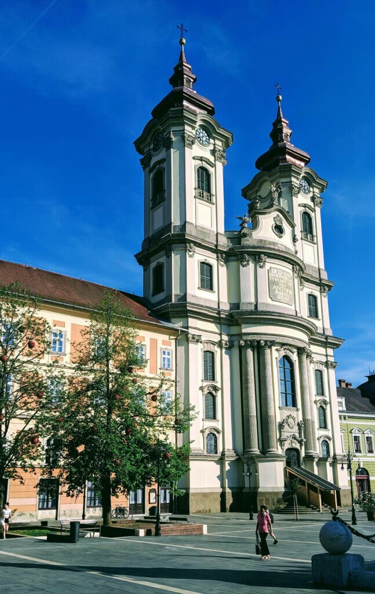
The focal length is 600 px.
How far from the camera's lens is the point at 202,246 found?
154ft

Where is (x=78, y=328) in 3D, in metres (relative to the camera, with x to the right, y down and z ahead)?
(-6.80, 1.93, 37.41)

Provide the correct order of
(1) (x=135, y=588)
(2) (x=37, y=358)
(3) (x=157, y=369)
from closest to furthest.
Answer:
(1) (x=135, y=588)
(2) (x=37, y=358)
(3) (x=157, y=369)

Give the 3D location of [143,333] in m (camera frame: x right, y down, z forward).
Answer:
(-3.01, 2.48, 41.00)

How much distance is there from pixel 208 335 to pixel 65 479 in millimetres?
20403

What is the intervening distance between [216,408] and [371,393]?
36238 mm

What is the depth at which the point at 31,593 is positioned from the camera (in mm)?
12406

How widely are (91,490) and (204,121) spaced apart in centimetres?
3093

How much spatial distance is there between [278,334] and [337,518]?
111 feet

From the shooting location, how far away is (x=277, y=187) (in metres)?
57.1

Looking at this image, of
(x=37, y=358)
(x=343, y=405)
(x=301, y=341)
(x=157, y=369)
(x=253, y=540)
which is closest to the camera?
(x=253, y=540)

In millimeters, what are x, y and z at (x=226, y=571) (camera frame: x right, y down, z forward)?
(1004, 7097, 15508)

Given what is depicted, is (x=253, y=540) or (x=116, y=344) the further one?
(x=116, y=344)

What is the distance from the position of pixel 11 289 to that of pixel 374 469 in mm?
49224

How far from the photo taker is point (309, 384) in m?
49.7

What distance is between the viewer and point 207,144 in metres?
50.7

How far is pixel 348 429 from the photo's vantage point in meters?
63.8

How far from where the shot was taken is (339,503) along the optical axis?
47.8 metres

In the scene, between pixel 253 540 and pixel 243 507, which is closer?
pixel 253 540

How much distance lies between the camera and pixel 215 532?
27453 mm

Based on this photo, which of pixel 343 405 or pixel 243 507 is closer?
pixel 243 507

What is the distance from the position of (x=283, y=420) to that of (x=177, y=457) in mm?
18465

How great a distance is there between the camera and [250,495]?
41.8 meters
